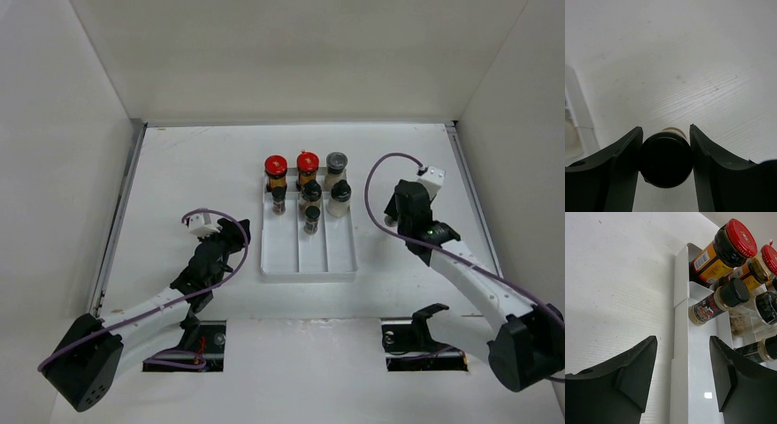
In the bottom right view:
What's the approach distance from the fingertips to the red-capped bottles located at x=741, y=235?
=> around 6.8 in
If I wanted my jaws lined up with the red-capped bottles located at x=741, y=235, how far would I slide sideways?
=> 3.3 in to the right
